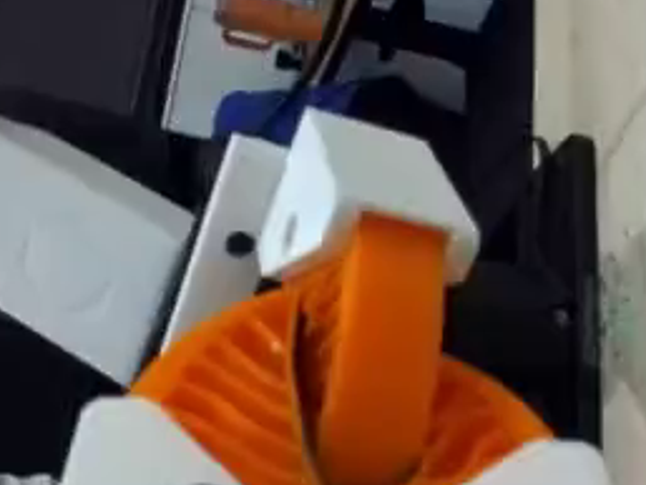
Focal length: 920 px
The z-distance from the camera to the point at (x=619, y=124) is 17 inches.
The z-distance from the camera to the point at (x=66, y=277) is 11 inches.
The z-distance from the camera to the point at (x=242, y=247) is 9 inches.
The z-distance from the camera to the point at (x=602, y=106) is 18 inches.
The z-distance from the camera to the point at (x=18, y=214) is 11 inches.
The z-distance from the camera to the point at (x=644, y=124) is 16 inches.
